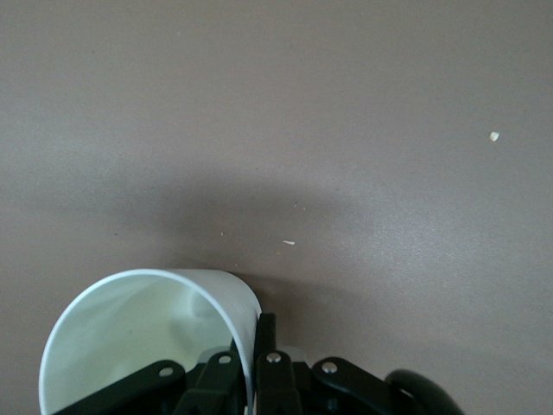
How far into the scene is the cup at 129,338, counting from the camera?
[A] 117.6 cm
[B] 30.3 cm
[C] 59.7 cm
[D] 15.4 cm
[D] 15.4 cm
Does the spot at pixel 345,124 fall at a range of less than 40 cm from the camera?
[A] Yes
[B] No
[A] Yes
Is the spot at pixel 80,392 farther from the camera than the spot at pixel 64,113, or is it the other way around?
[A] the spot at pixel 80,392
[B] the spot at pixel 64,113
[B] the spot at pixel 64,113
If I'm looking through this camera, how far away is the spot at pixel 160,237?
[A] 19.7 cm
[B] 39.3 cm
[A] 19.7 cm
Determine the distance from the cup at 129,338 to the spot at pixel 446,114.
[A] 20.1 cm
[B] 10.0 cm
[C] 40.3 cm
[A] 20.1 cm
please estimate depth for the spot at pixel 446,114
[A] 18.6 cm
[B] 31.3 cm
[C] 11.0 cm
[A] 18.6 cm
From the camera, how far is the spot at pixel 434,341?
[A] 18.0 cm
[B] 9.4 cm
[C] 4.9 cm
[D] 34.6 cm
[A] 18.0 cm
